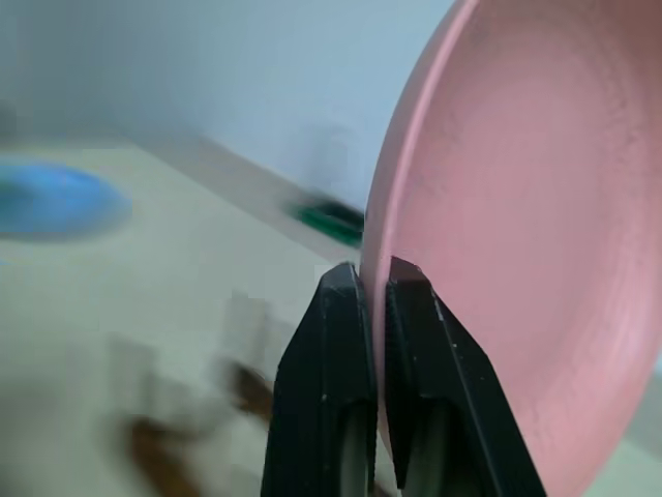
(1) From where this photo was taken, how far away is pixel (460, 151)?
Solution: 11.5 cm.
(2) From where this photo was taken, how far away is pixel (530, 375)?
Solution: 16.0 cm.
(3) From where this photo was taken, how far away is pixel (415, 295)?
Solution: 7.4 cm.
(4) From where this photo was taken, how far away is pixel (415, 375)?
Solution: 6.3 cm.
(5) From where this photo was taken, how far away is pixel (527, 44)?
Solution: 11.9 cm.
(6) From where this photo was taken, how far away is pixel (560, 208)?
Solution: 15.4 cm.
